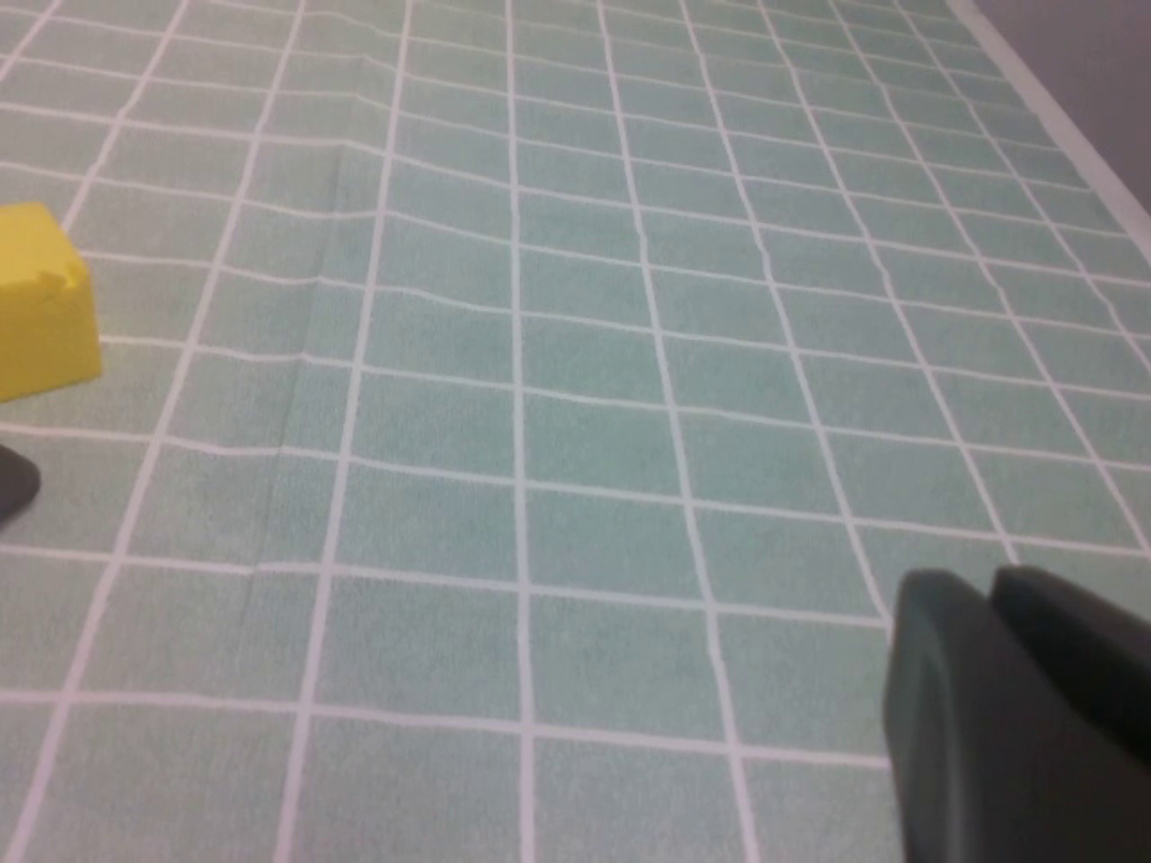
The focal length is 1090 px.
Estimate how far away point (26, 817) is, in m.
0.222
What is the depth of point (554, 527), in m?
0.313
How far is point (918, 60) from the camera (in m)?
0.655
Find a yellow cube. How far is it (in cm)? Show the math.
Position in the image: (36, 324)
Endpoints: (50, 213), (50, 391)
Apparent span = 391 - 213 = 178 px
True span ≈ 5.0 cm
Distance = focal length × true span / apparent span = 1090 × 5.0 / 178 = 30.6 cm
